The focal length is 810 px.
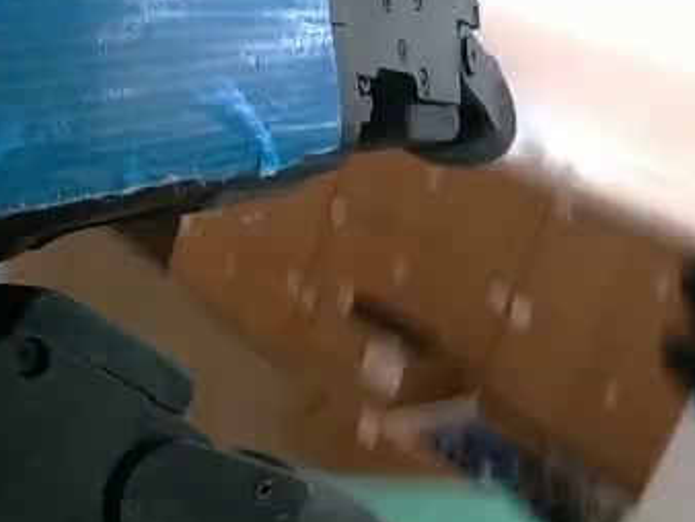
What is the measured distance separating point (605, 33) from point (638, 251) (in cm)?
59.1

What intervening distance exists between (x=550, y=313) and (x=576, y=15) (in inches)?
29.16

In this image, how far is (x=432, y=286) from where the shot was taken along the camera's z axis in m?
1.92

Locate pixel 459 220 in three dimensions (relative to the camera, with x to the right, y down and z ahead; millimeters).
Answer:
(260, -91, 1880)

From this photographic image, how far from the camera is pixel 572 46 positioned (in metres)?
1.96

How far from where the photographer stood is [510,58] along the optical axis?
6.768 ft

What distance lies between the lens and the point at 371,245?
203.3 centimetres

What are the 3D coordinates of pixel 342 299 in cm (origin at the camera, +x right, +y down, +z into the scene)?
(-1.3, 10.0, 208.1)

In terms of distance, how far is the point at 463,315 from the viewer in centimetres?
186.0

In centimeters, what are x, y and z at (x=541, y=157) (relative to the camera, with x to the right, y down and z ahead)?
(43.2, -22.9, 180.8)

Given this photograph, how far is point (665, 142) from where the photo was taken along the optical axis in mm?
1814

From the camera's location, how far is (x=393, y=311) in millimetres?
1984

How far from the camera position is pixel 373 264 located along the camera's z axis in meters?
2.03

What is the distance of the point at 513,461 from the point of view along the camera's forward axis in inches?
63.78
